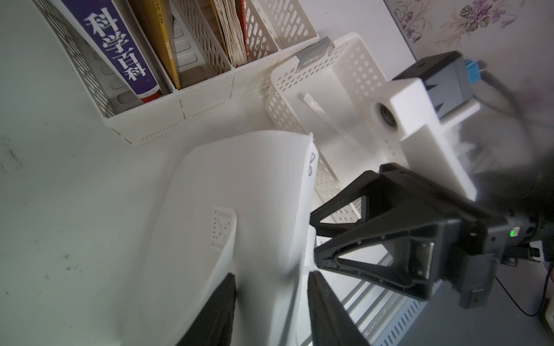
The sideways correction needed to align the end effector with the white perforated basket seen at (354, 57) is 157 mm to the right.
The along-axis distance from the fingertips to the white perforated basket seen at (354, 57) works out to 367 mm.
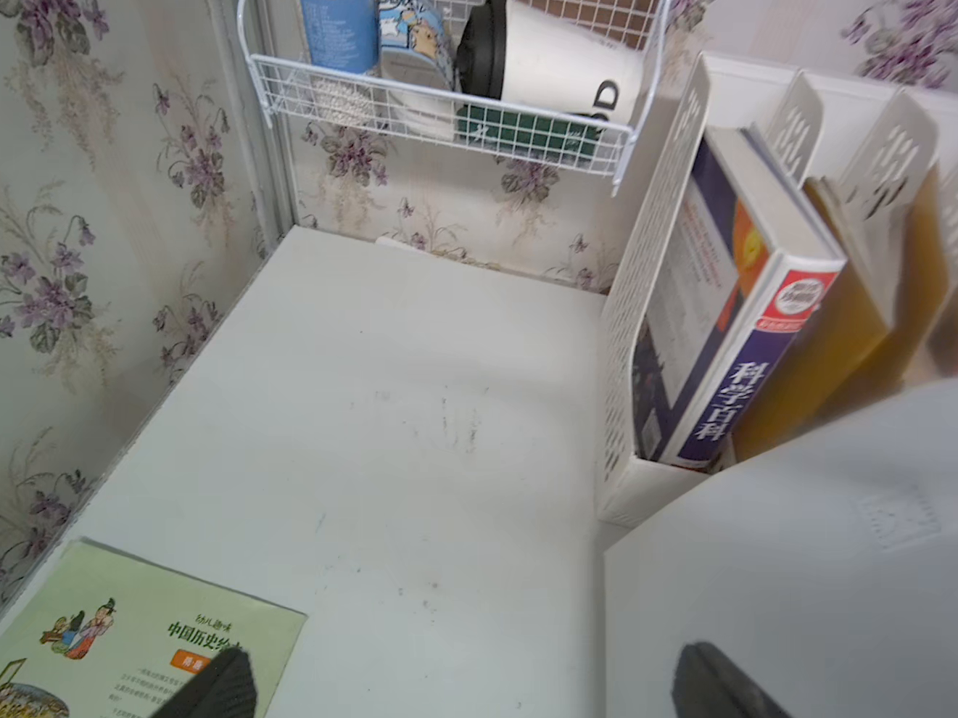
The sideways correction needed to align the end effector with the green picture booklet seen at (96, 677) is 248 mm to the left.
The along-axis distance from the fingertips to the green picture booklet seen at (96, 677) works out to 148 mm.
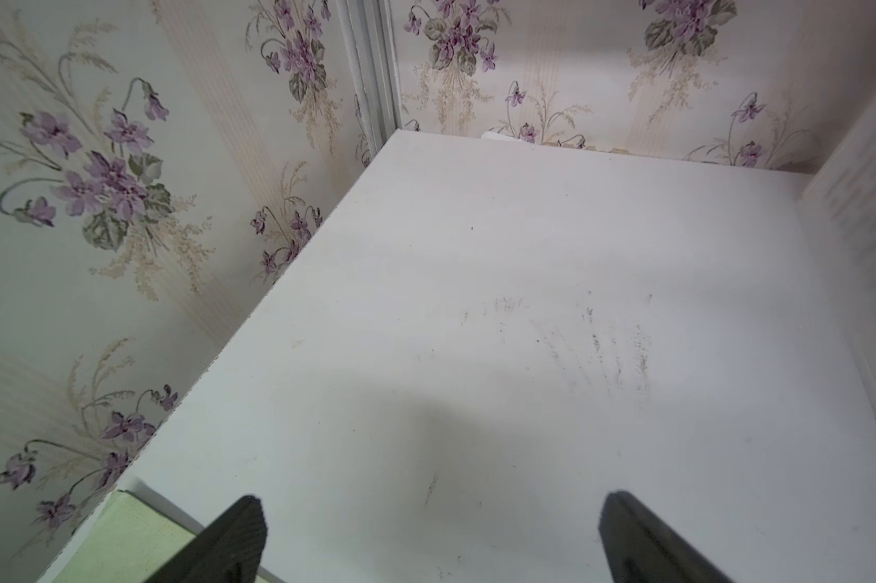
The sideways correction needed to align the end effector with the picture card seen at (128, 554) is 166 mm to the left.
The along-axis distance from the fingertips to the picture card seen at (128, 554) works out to 53 mm.
